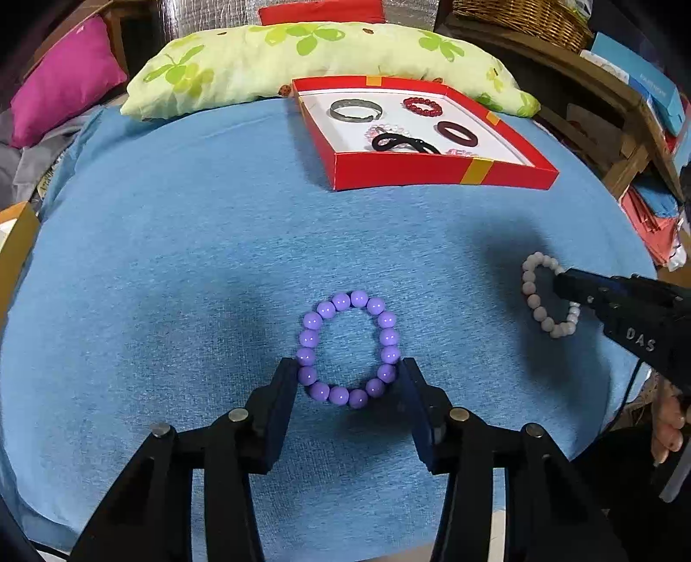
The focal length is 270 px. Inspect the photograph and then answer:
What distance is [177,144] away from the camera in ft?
0.798

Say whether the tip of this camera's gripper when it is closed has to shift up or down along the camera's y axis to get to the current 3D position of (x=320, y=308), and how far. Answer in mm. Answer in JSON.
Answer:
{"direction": "up", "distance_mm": 29}

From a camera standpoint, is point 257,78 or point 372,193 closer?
point 372,193

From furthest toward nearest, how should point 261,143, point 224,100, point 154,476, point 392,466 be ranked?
1. point 224,100
2. point 261,143
3. point 392,466
4. point 154,476

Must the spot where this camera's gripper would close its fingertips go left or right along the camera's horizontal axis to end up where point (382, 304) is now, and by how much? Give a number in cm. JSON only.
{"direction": "right", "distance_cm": 2.0}

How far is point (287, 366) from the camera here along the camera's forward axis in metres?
0.107

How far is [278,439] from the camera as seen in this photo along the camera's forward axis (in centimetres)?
7.4

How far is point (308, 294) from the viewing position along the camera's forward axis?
0.473ft

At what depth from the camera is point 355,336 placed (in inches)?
5.30

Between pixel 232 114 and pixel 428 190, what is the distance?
29.3cm

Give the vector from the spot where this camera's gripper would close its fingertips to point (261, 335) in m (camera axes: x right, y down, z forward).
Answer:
(-0.043, -0.015, 0.001)

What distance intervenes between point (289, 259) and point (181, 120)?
1.198 feet

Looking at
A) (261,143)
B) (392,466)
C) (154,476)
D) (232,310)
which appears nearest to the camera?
(154,476)

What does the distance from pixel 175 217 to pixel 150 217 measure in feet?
0.104

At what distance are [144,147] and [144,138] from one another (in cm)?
4.9

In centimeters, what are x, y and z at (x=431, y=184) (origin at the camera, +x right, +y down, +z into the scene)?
(7.0, -9.2, 19.6)

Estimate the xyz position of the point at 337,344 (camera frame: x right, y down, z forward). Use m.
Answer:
(-0.004, 0.024, 0.132)

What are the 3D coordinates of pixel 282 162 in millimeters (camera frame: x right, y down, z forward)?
(-56, -118, 209)

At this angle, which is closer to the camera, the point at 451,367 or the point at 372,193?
the point at 451,367

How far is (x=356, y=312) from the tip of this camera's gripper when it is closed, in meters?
0.029

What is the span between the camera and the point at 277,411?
0.259ft

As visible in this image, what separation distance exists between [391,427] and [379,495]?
37 millimetres

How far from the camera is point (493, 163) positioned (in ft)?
0.597

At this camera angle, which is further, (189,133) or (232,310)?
(189,133)

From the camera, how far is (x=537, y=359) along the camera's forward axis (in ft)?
0.429

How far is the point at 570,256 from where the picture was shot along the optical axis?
0.174 meters

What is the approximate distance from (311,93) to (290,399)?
393 millimetres
